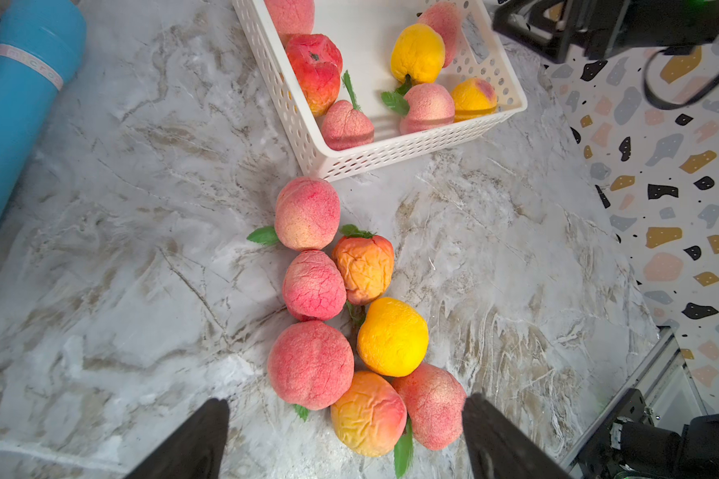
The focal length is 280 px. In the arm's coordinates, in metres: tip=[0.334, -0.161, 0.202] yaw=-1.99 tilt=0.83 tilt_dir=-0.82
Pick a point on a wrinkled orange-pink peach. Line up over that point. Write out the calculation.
Wrinkled orange-pink peach: pixel (367, 413)
Going straight down, the gripper lands at: (276, 370)
Offset right in the image ≈ 0.075 m
Offset up in the image ≈ -0.033 m
Image right, in the arm's axes = (cos(yaw), sin(yaw)) = (cos(-1.99), sin(-1.99)) = (-0.407, -0.913)
Image up, in the arm's axes = (-sin(yaw), cos(yaw)) = (0.913, -0.407)
Move = offset right * image right + offset up * image up = 0.075 * (-0.407, -0.913) + (-0.033) * (0.913, -0.407) = (-0.061, -0.055) m
New position = tip + move = (0.334, -0.161) + (-0.061, -0.055) = (0.273, -0.216) m
Length of the move = sqrt((-0.061)^2 + (-0.055)^2) = 0.082 m
Lined up before the move (within 0.02 m)? 0.082 >= 0.02, so no
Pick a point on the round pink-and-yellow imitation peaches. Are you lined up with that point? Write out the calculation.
Round pink-and-yellow imitation peaches: pixel (310, 363)
Going straight down, the gripper lands at: (276, 370)
Offset right in the image ≈ 0.024 m
Offset up in the image ≈ 0.005 m
Image right, in the arm's axes = (cos(yaw), sin(yaw)) = (cos(-1.99), sin(-1.99)) = (-0.407, -0.913)
Image up, in the arm's axes = (-sin(yaw), cos(yaw)) = (0.913, -0.407)
Move = offset right * image right + offset up * image up = 0.024 * (-0.407, -0.913) + 0.005 * (0.913, -0.407) = (-0.005, -0.024) m
New position = tip + move = (0.334, -0.161) + (-0.005, -0.024) = (0.329, -0.185) m
Length of the move = sqrt((-0.005)^2 + (-0.024)^2) = 0.025 m
Lined up (within 0.02 m)? 0.025 >= 0.02, so no
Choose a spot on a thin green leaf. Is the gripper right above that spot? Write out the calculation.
Thin green leaf: pixel (403, 451)
Going straight down, the gripper lands at: (276, 370)
Offset right in the image ≈ 0.123 m
Offset up in the image ≈ -0.071 m
Image right, in the arm's axes = (cos(yaw), sin(yaw)) = (cos(-1.99), sin(-1.99)) = (-0.407, -0.913)
Image up, in the arm's axes = (-sin(yaw), cos(yaw)) = (0.913, -0.407)
Move = offset right * image right + offset up * image up = 0.123 * (-0.407, -0.913) + (-0.071) * (0.913, -0.407) = (-0.115, -0.083) m
New position = tip + move = (0.334, -0.161) + (-0.115, -0.083) = (0.219, -0.244) m
Length of the move = sqrt((-0.115)^2 + (-0.083)^2) = 0.142 m
Lined up (within 0.02 m)? 0.142 >= 0.02, so no
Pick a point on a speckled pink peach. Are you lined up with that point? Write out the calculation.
Speckled pink peach: pixel (429, 406)
Going straight down, the gripper lands at: (276, 370)
Offset right in the image ≈ 0.133 m
Offset up in the image ≈ -0.031 m
Image right, in the arm's axes = (cos(yaw), sin(yaw)) = (cos(-1.99), sin(-1.99)) = (-0.407, -0.913)
Image up, in the arm's axes = (-sin(yaw), cos(yaw)) = (0.913, -0.407)
Move = offset right * image right + offset up * image up = 0.133 * (-0.407, -0.913) + (-0.031) * (0.913, -0.407) = (-0.082, -0.109) m
New position = tip + move = (0.334, -0.161) + (-0.082, -0.109) = (0.252, -0.270) m
Length of the move = sqrt((-0.082)^2 + (-0.109)^2) = 0.136 m
Lined up (within 0.02 m)? 0.136 >= 0.02, so no
